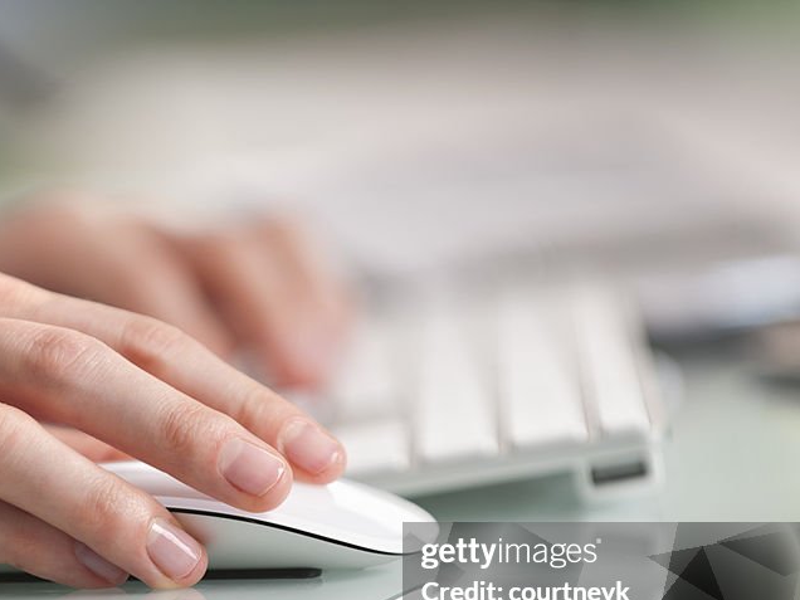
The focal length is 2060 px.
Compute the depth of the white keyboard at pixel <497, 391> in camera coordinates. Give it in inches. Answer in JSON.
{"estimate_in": 19.7}
